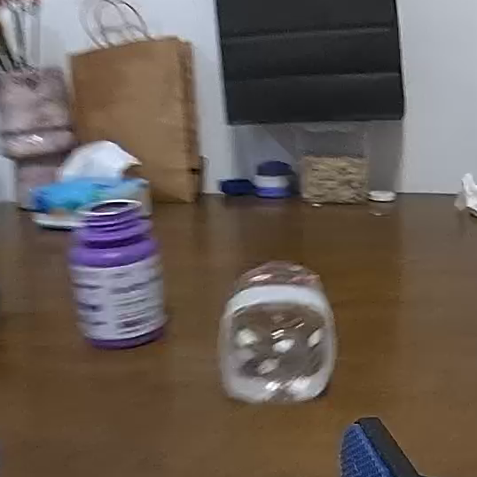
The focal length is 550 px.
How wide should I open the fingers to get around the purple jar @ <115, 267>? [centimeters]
About 6.4 cm across.
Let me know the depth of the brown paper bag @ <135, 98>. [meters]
I'd estimate 0.837 m.
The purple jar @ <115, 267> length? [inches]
It comes to about 4.1 in.
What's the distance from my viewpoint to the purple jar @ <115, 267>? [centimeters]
About 37.1 cm.
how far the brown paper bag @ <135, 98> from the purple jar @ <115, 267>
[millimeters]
Around 541 mm.
